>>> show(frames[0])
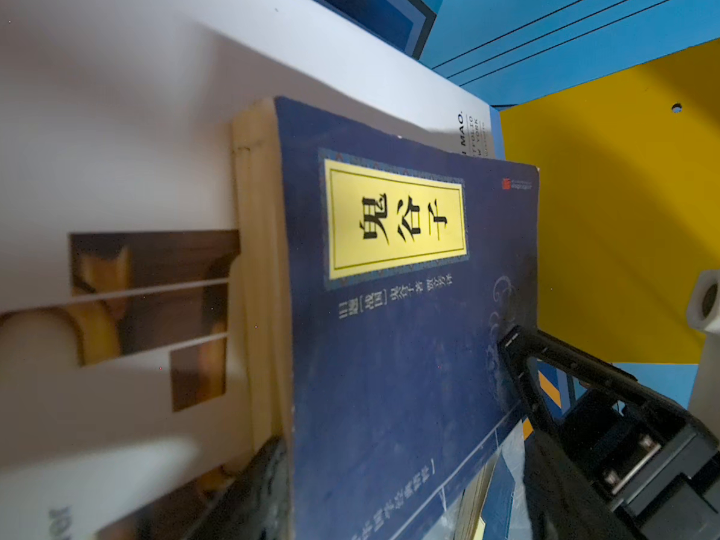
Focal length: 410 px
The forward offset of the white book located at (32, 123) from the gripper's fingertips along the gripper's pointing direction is 1.3 centimeters.
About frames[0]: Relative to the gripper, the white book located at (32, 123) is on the left.
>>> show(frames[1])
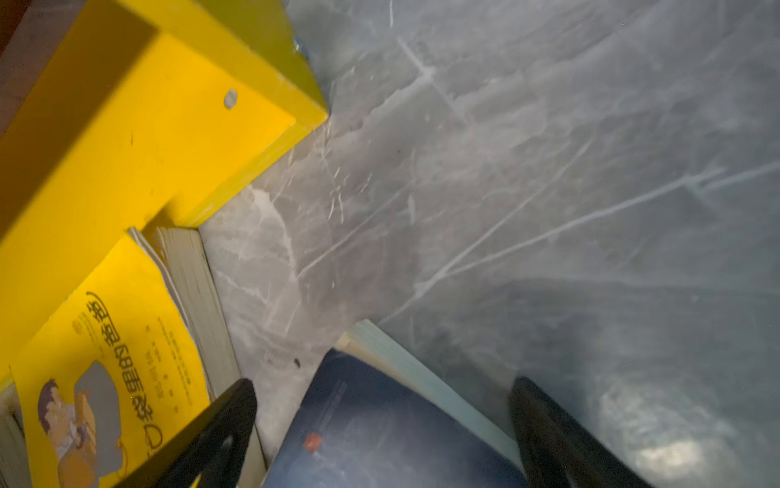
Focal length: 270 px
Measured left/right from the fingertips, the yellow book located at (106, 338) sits 16.0 centimeters to the left.
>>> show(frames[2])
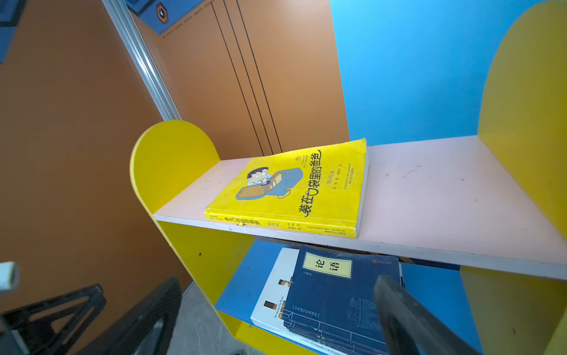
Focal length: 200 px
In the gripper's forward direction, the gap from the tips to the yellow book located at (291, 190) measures 16.1 centimeters.
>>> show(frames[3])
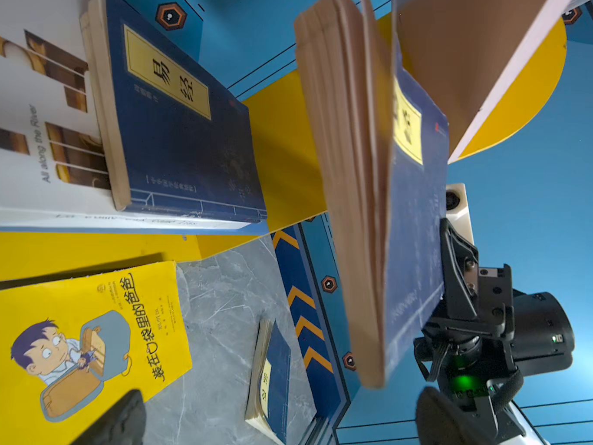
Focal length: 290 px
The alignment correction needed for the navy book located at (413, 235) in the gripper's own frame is 6.9 centimeters to the right and 2.2 centimeters up.
